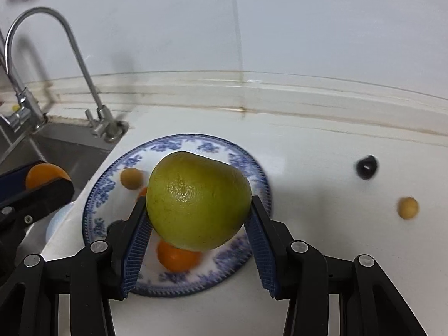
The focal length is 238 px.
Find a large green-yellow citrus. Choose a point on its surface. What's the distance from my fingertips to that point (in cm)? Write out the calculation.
Where the fingertips would meet: pixel (200, 203), depth: about 12.9 cm
Large green-yellow citrus: pixel (198, 206), depth: about 8.9 cm
Ahead = object depth - fingertip depth = 8.9 - 12.9 = -4.0 cm
Right of the fingertips: about -0.1 cm
Down from the fingertips: about -1.0 cm
Total distance = sqrt(ahead^2 + right^2 + down^2) = sqrt((-4.0)^2 + (-0.1)^2 + (-1.0)^2) = 4.1 cm
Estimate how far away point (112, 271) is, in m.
0.07
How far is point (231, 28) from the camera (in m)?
0.31
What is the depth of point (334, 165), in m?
0.27
